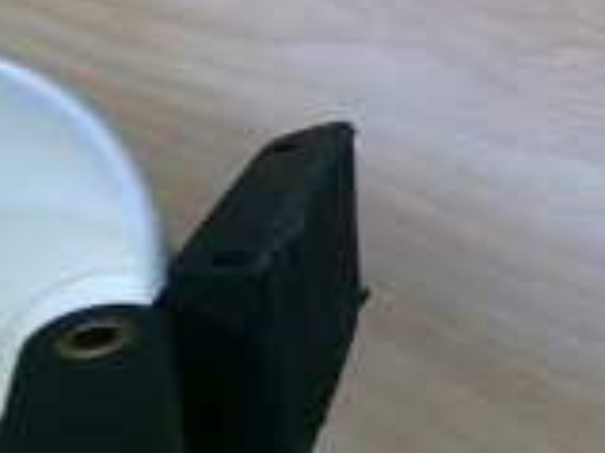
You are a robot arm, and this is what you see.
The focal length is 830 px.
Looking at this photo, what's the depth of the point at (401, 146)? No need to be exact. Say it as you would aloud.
twenty-five centimetres
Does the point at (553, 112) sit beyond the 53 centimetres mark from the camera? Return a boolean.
false
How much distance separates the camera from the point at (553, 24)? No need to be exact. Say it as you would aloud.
twenty-five centimetres
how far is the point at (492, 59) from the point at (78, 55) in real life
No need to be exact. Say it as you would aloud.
thirteen centimetres
